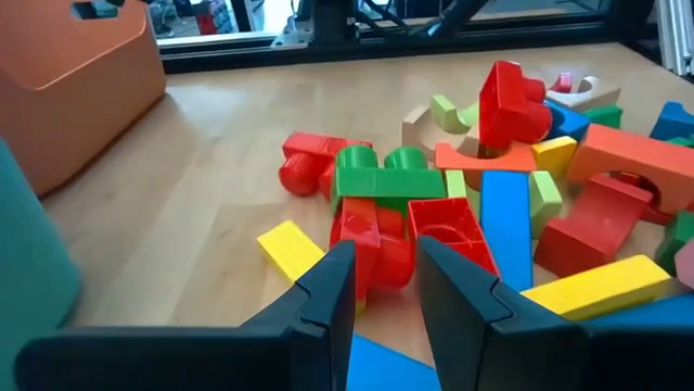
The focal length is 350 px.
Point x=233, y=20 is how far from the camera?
3373 millimetres
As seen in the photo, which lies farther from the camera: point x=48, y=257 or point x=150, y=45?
point x=150, y=45
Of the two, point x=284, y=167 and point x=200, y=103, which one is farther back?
point x=200, y=103
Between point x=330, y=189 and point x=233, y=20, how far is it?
3751 millimetres
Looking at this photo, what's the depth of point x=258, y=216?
243 millimetres
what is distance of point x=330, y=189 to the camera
232 millimetres
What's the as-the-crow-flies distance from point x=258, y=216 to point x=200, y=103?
226 millimetres
